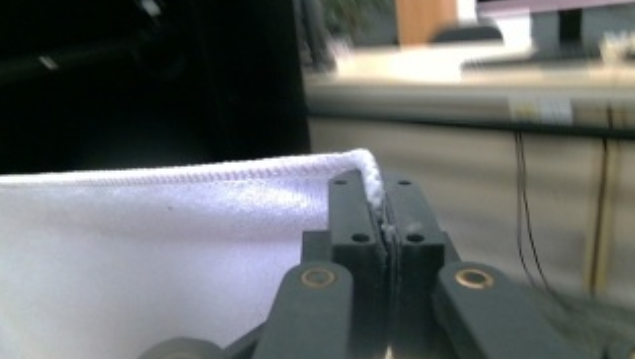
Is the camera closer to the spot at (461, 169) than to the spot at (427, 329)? nope
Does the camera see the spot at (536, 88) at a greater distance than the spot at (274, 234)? yep
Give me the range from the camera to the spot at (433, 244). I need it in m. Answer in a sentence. It's roughly 0.078m from the lens.
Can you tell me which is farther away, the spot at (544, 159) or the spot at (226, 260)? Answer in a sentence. My answer is the spot at (544, 159).
